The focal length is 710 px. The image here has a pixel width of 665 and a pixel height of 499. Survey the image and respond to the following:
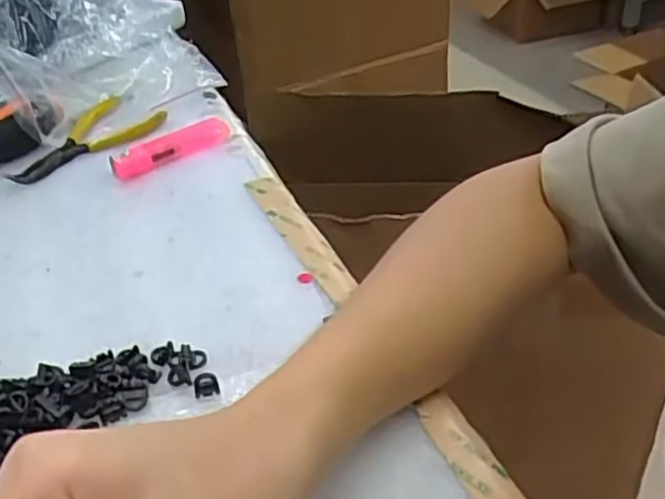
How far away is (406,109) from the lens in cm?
105.9

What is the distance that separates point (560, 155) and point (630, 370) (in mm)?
674

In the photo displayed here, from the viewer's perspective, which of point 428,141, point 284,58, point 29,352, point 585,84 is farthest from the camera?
point 585,84

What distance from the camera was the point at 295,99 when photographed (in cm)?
108.0

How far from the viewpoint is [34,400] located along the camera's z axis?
27.3 centimetres

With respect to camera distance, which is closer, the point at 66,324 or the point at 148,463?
the point at 148,463

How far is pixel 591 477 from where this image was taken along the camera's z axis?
1.000 meters

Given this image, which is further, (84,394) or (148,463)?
(84,394)

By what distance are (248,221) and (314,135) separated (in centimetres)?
75.0

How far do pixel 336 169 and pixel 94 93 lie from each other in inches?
26.81

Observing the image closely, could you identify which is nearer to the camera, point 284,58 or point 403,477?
point 403,477

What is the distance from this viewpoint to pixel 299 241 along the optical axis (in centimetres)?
37.0

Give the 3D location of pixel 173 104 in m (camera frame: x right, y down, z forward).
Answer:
(-0.116, -0.105, 0.509)

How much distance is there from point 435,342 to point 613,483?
2.869 ft

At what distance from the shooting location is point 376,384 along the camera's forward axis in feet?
0.771

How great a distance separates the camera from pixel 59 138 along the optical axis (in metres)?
0.476

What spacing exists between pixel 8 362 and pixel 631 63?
1.724 m

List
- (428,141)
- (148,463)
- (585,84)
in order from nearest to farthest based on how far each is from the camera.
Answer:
(148,463)
(428,141)
(585,84)

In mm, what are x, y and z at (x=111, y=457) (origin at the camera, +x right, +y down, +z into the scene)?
(-53, 50, 168)

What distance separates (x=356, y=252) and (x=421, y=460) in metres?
0.551

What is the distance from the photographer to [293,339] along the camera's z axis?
1.012ft

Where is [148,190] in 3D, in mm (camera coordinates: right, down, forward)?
(-111, -35, 422)

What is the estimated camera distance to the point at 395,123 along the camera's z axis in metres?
1.087
